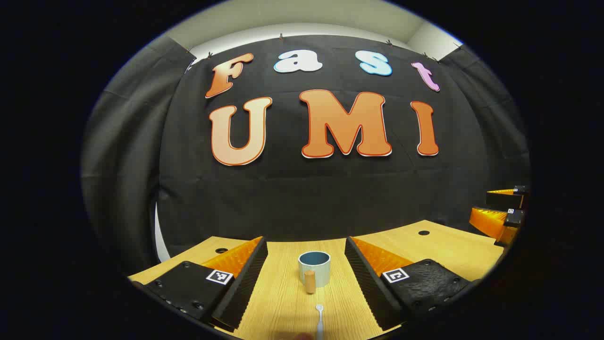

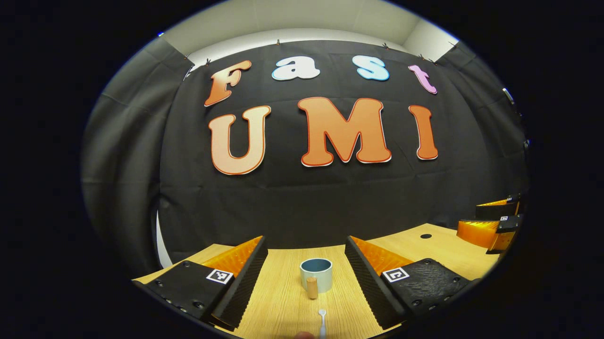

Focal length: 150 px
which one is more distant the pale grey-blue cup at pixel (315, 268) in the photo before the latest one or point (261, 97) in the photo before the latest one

That's point (261, 97) in the photo before the latest one.

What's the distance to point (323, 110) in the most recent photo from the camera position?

Estimated at 52.2 centimetres.

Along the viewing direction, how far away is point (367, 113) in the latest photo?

Its depth is about 51.6 centimetres.

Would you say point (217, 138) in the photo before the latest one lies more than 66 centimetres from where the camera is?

no

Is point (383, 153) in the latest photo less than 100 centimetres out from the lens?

yes

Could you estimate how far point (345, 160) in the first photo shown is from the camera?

Somewhere near 52.8 centimetres.

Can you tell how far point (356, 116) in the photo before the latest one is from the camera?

Point (356, 116) in the photo before the latest one sits about 50.7 centimetres away.

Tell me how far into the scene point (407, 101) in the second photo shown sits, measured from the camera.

It's 52.0 centimetres away.

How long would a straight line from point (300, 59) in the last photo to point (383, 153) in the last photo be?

That's roughly 64.1 centimetres.

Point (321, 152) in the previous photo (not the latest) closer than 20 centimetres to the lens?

no

